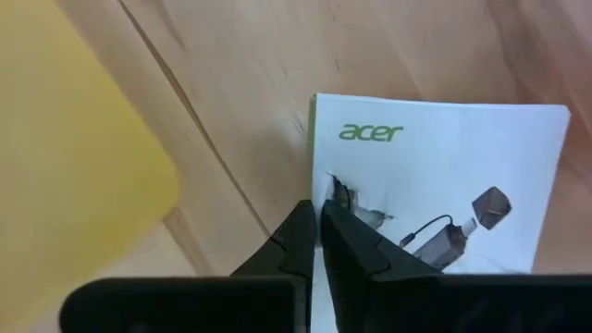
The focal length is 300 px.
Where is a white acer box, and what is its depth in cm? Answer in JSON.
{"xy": [442, 166], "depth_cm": 11.0}
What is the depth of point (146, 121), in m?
0.14
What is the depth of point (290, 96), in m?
0.13
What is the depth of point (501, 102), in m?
0.11
